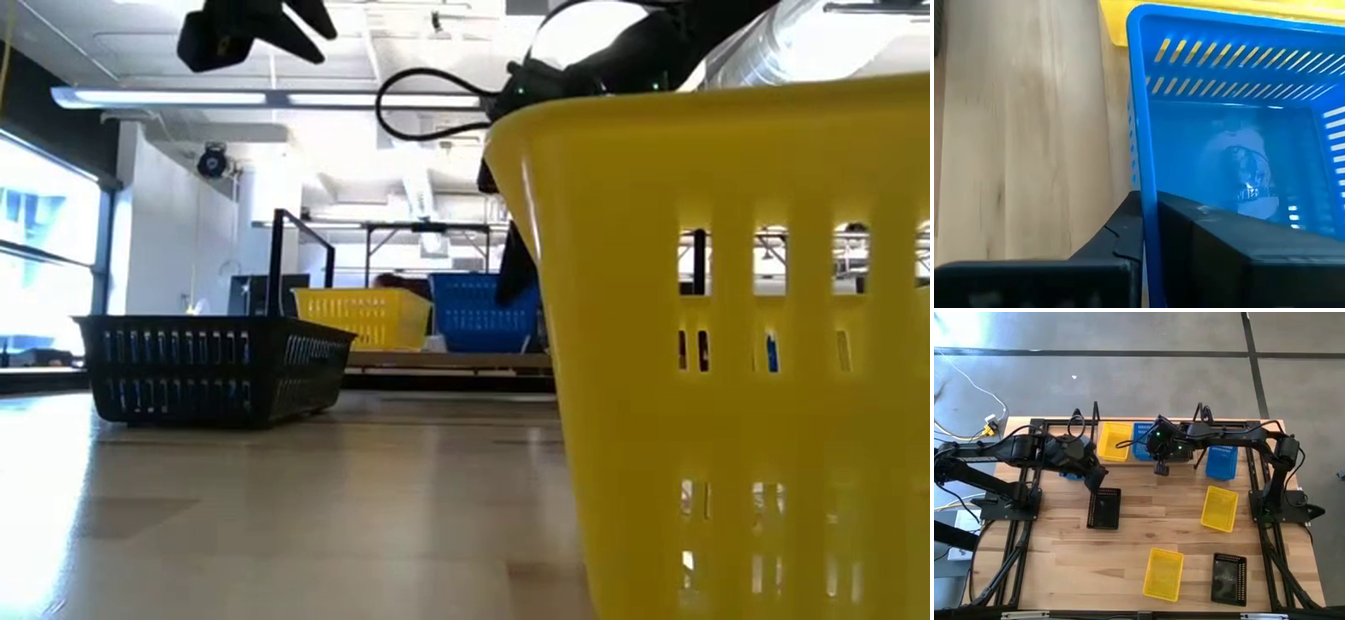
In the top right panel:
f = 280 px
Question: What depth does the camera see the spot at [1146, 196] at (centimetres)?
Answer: Roughly 9.4 cm from the viewpoint.

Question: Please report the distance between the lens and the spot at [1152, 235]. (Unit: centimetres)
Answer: Roughly 8.9 cm.

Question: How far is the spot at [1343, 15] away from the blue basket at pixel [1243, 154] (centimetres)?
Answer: About 11.5 cm.

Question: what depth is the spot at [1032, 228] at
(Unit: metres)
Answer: I'd estimate 0.185 m.

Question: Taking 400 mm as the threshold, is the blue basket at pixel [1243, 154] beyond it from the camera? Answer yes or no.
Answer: No

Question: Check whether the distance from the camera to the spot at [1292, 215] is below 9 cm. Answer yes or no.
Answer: No

